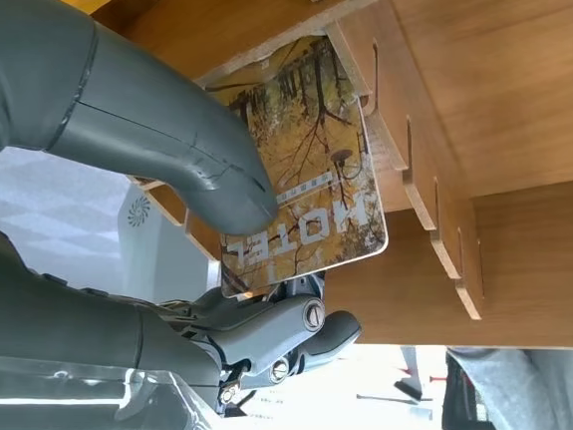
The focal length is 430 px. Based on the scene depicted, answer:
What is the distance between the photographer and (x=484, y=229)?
0.599 feet

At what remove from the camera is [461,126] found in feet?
0.54

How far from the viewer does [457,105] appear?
0.514ft

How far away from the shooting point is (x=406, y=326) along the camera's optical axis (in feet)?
0.60

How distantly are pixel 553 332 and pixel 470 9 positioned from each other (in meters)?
0.12

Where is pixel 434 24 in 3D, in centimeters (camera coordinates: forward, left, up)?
(13.6, -4.6, 5.9)

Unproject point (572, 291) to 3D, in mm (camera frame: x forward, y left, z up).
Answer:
(161, -105, -28)

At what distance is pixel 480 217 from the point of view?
185mm

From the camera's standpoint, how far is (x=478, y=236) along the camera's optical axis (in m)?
0.18

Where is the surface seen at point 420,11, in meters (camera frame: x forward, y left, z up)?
(0.134, -0.041, 0.062)

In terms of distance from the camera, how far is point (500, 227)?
0.18 meters

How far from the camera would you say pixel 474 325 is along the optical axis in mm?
171

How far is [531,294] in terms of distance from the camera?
0.17m
